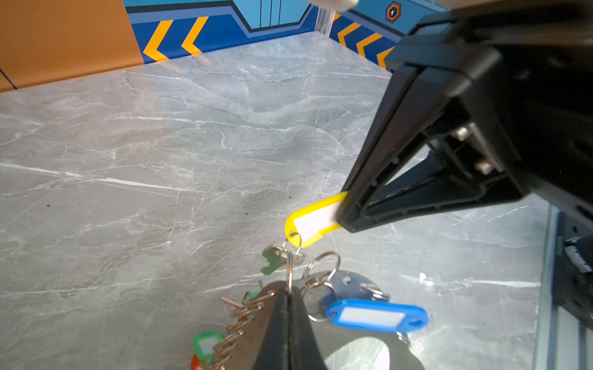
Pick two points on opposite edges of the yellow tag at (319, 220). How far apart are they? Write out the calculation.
Real span ~ 2.1 cm
Edges: (312, 204), (325, 234)
Span in pixels = sqrt((325 - 312)**2 + (234 - 204)**2) = 33 px
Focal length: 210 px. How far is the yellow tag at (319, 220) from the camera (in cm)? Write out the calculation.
Depth = focal length * real span / span in pixels = 210 * 2.1 / 33 = 13.4 cm
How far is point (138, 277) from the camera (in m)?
0.206
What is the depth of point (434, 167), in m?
0.115
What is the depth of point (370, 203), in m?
0.108
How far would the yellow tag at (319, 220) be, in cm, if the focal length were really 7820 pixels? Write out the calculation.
Depth = focal length * real span / span in pixels = 7820 * 2.1 / 33 = 497.6 cm
